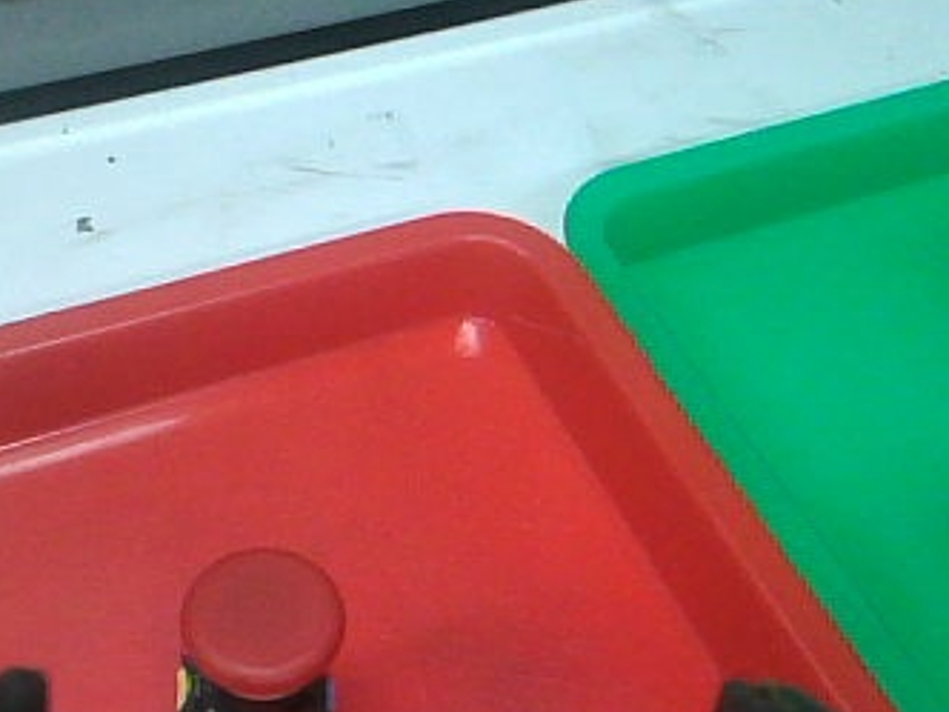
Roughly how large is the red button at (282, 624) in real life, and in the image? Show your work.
Real span ≈ 3.7 cm
Endpoints: (181, 624), (344, 624)
Span in the image = 344 − 181 = 163 px
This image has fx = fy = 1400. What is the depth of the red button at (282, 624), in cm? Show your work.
Depth = focal length × real span ÷ span in the image = 1400 × 3.7 ÷ 163 = 31.8 cm
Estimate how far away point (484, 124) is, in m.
0.56
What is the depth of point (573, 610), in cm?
42.0
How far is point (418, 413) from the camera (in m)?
0.46
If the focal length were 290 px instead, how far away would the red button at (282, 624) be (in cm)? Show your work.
Depth = focal length × real span ÷ span in the image = 290 × 3.7 ÷ 163 = 6.6 cm
